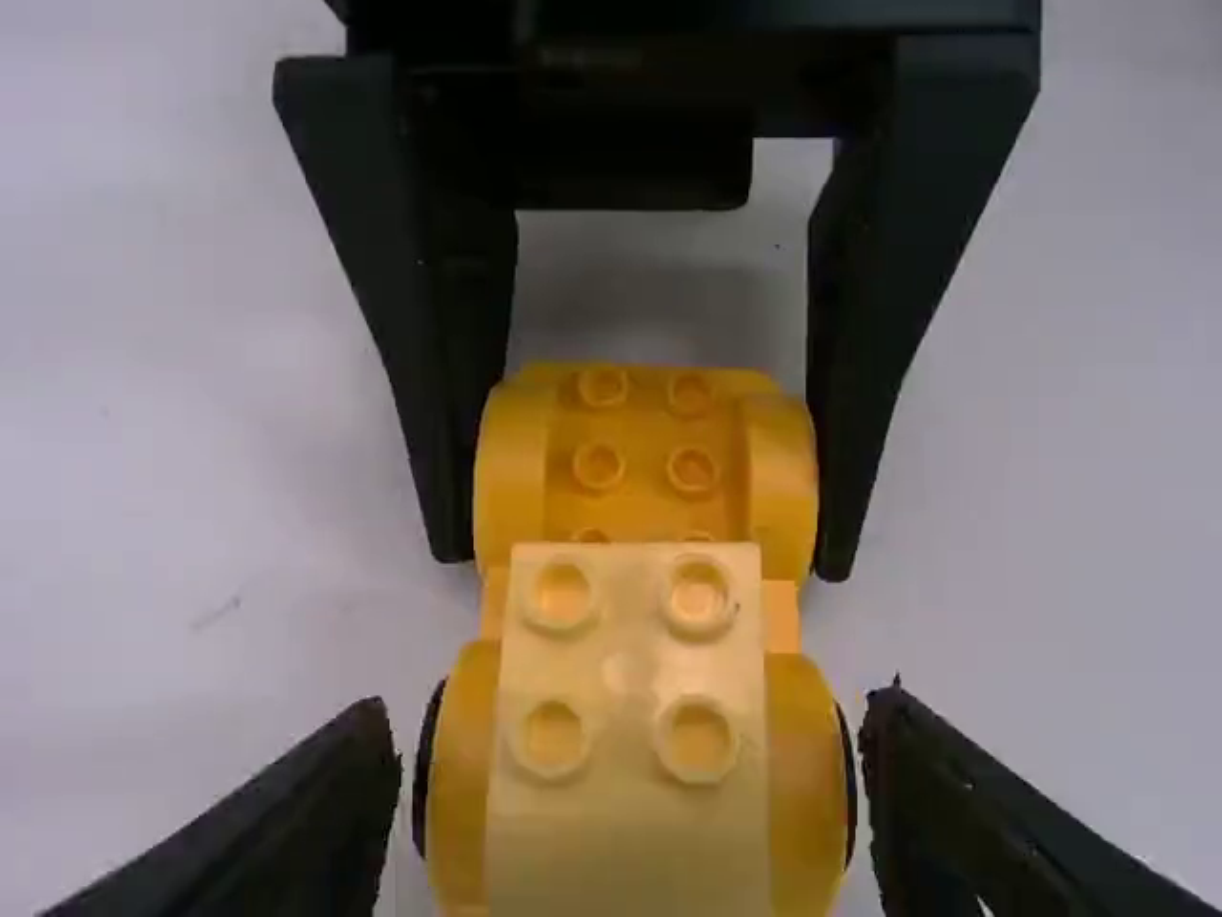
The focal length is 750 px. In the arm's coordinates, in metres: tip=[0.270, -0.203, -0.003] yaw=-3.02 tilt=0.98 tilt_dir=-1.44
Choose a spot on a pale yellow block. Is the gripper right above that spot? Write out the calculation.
Pale yellow block: at (629, 734)
Going straight down, the gripper lands at: (631, 736)
Offset right in the image: about 0.000 m
Offset up in the image: about 0.000 m
Image right, in the arm's axes = (cos(yaw), sin(yaw)) = (cos(-3.02), sin(-3.02)) = (-0.993, -0.121)
Image up, in the arm's axes = (-sin(yaw), cos(yaw)) = (0.121, -0.993)
Move = offset right * image right + offset up * image up = 0.000 * (-0.993, -0.121) + 0.000 * (0.121, -0.993) = (0.000, 0.000) m
Goal = tip + move = (0.270, -0.203) + (0.000, 0.000) = (0.270, -0.203) m
Length of the move = sqrt(0.000^2 + 0.000^2) = 0.000 m
Lined up (within 0.02 m)? 0.000 < 0.02, so yes
